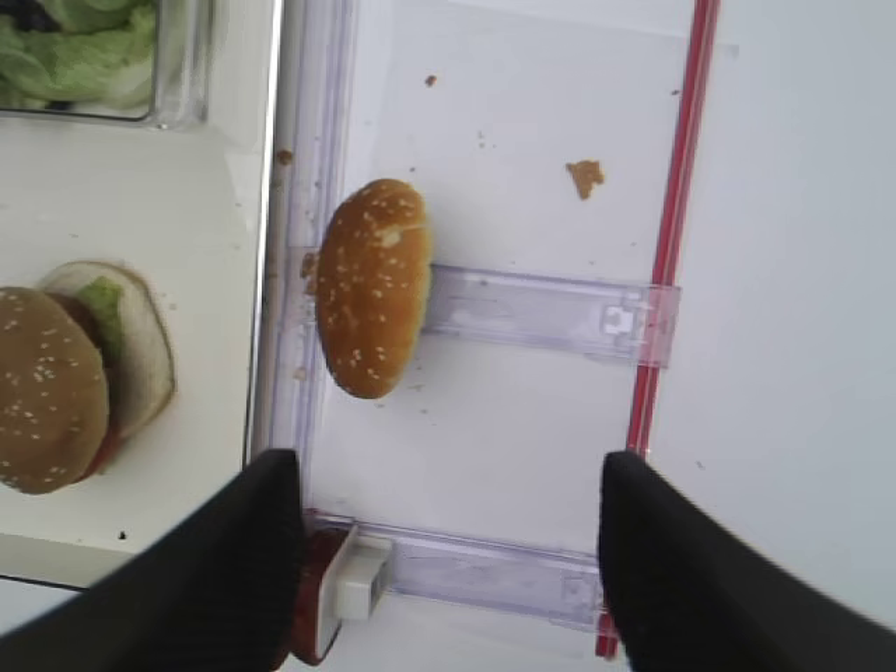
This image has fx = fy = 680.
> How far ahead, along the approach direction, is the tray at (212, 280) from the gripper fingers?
22.6 cm
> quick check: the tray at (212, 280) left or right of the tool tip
left
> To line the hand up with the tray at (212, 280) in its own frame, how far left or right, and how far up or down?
left: 11.8 cm and down: 3.6 cm
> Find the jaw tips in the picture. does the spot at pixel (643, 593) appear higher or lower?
lower
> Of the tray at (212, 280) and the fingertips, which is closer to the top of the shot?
the tray at (212, 280)
